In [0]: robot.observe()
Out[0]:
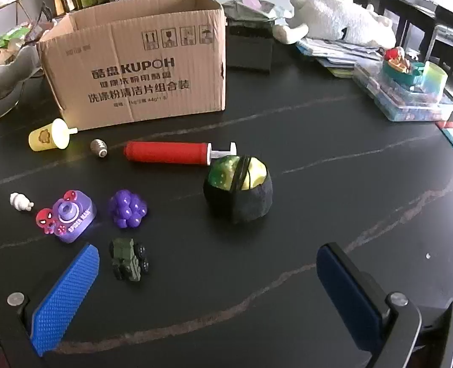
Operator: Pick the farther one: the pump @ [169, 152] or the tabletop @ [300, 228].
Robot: The pump
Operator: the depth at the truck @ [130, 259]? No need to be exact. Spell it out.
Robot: Nineteen centimetres
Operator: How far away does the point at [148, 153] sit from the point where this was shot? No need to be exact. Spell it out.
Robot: Twenty-nine centimetres
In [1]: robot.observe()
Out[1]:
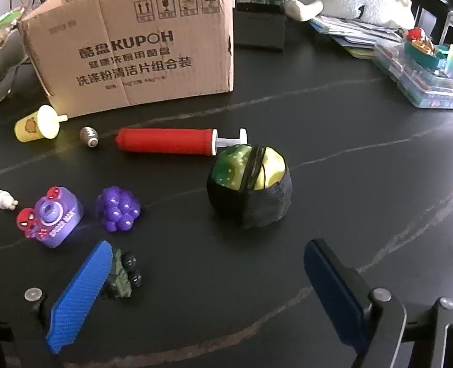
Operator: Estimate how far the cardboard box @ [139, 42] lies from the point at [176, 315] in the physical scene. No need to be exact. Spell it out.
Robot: Twenty-five centimetres
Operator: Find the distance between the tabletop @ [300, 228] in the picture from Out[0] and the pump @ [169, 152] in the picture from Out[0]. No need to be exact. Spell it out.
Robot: Sixteen centimetres
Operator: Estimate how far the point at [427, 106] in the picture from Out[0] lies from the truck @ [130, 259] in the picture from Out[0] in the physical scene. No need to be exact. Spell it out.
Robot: Fifty centimetres
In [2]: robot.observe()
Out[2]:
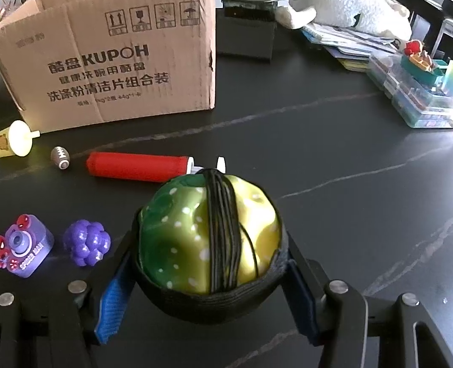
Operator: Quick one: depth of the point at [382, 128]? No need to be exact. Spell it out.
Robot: Twenty-nine centimetres
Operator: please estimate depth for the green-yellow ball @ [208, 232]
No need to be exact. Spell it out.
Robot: Eight centimetres
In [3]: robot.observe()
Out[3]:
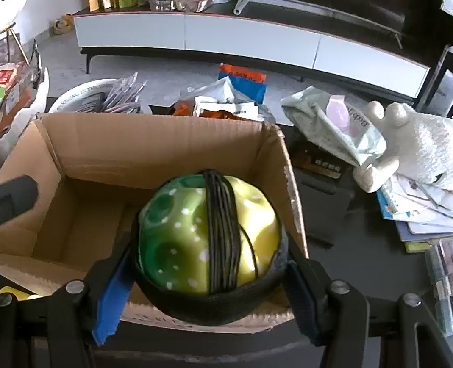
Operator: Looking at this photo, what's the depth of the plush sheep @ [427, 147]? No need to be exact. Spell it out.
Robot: Thirty centimetres
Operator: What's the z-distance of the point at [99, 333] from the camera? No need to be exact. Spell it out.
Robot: Six centimetres
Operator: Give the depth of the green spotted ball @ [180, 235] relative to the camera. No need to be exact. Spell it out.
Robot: Eight centimetres
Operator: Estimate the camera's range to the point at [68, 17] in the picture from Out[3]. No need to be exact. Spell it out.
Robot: One hundred ninety-two centimetres
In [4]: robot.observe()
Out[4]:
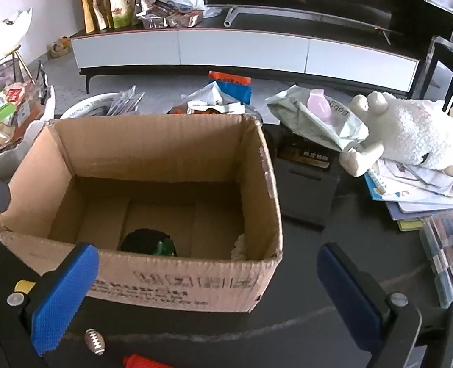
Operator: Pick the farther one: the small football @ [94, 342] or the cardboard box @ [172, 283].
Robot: The small football
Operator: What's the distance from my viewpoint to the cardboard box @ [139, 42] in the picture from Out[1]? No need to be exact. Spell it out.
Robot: Twenty-three centimetres
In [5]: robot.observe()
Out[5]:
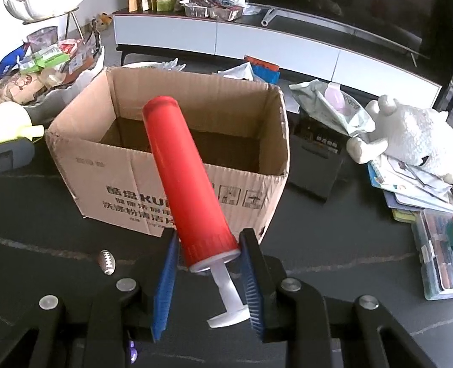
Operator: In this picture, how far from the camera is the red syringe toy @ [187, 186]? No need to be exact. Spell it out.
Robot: Twelve centimetres
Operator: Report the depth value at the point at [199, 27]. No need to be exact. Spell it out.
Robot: One hundred nineteen centimetres
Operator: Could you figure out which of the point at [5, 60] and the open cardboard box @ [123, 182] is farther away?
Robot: The point at [5, 60]
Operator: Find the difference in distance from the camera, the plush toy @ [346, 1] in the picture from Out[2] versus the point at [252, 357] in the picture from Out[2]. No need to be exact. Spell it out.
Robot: Twenty centimetres
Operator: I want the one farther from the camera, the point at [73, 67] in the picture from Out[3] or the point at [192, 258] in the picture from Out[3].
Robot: The point at [73, 67] in the picture from Out[3]
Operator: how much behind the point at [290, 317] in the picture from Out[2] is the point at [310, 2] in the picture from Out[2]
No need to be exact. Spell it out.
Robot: Twenty-one centimetres
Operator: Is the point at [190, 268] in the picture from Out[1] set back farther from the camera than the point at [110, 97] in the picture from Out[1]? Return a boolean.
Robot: False
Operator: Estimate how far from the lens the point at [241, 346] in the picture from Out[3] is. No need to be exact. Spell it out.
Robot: Twenty-three centimetres
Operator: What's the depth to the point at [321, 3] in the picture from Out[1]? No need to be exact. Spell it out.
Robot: Thirty-nine centimetres
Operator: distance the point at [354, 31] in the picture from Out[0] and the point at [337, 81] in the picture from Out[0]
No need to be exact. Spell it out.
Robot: Sixteen centimetres
